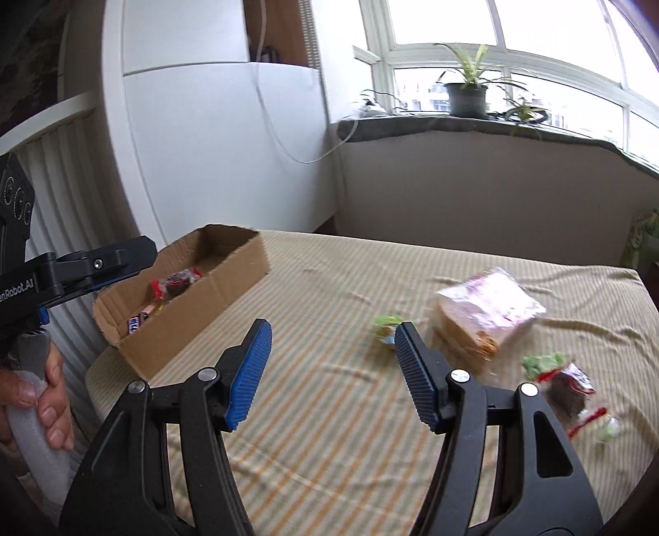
Query: Taking the white wall panel seen at (213,143) as the closer one, how much farther is the spot at (483,161), in cm? Tell me briefly.
Result: Approximately 14.9 centimeters.
Query: Taking the spot at (450,432) as the closer one, how much farther is the spot at (284,373), in cm? Tell me briefly.
Result: Approximately 16.6 centimeters.
Query: Taking the spot at (338,458) as the closer one, how much farther is the potted plant seen at (468,93), in cm? Tell me briefly.
Result: Approximately 40.9 centimeters.
Query: Taking the spot at (189,114) as the closer one, how much farther is the spot at (476,143), in cm? Tell me briefly.
Result: Approximately 20.5 centimeters.
Query: What is the depth value of the spot at (435,123), in cm? Tell me briefly.
Result: Maybe 59.7 centimeters.
Query: how far away is the potted plant seen at (468,93) from the spot at (483,161)
In cm, please. Tell me briefly.
Result: Approximately 22.4 centimeters.
